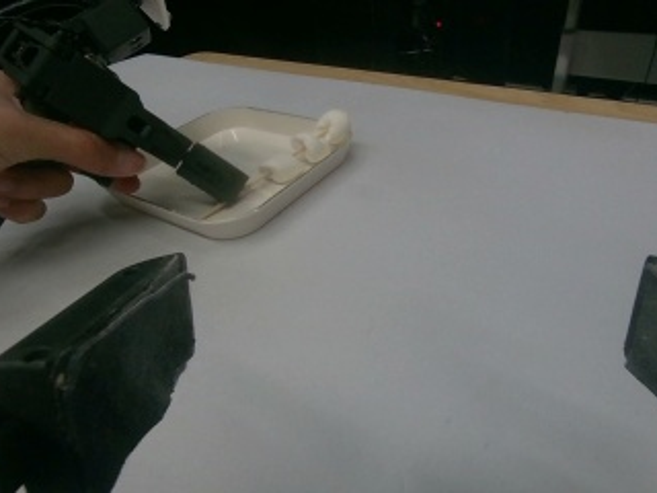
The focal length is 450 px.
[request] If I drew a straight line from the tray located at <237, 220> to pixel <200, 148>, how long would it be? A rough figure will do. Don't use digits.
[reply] Fifty-three millimetres.
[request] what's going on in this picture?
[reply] a hand is holding a black gripper device over a pale tray with a skewer of soft-looking white pieces on it, all on a white table.
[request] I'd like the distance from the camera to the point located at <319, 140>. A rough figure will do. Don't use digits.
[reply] Three hundred fifty-eight millimetres.
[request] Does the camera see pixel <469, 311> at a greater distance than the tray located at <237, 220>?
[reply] No.
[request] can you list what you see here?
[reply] a hand, a black gripper tool, a shallow tray, some white pieces on a stick, a white tabletop and dark gripper jaws at the edges.
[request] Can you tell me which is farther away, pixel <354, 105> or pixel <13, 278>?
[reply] Pixel <354, 105>.
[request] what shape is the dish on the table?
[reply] rectangular with rounded corners
